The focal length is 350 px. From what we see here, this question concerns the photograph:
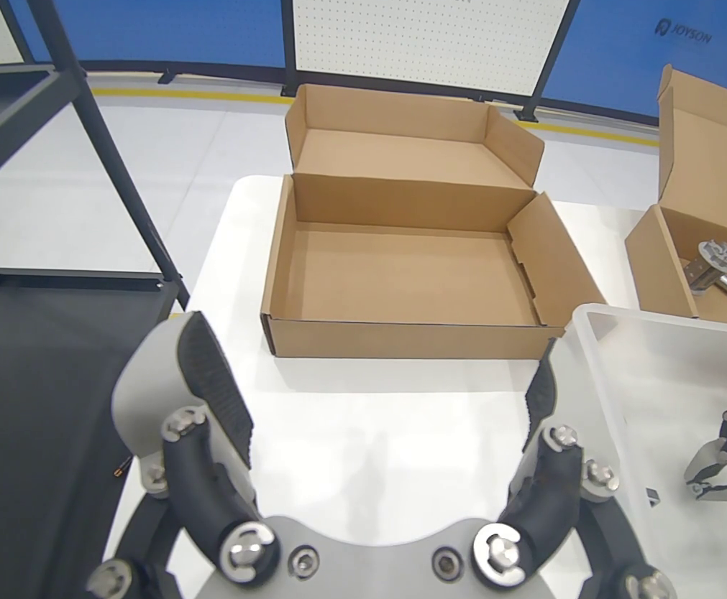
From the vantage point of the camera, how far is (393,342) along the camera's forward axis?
317 millimetres

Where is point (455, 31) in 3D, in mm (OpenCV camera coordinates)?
(463, -1353, 1776)

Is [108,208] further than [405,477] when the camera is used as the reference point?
Yes

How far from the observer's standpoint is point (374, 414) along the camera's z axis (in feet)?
1.003

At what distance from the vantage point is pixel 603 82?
1945 mm

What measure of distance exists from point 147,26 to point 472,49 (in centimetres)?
163.5

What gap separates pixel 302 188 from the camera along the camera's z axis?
42.2cm

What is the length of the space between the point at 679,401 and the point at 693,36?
2.532 metres

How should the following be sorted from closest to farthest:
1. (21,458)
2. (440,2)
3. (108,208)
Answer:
(21,458) < (108,208) < (440,2)

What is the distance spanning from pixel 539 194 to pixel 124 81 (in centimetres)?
232.0

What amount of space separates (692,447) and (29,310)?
0.905m

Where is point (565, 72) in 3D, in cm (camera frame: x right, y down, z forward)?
(111.5, -125.7, 191.8)

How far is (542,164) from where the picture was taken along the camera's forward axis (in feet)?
5.806

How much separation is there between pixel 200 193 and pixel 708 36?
108.26 inches

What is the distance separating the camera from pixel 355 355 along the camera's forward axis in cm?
33.5

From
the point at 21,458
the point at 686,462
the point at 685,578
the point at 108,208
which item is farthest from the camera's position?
the point at 108,208

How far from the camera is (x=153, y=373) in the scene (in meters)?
0.085

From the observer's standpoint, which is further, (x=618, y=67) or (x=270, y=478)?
(x=618, y=67)

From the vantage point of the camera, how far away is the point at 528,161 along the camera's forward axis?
478 mm

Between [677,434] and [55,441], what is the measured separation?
708 millimetres

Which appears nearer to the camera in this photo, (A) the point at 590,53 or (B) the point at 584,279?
(B) the point at 584,279

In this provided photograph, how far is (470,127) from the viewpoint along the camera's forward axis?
57.3cm

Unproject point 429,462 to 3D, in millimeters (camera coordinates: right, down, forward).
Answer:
(57, 139, 283)
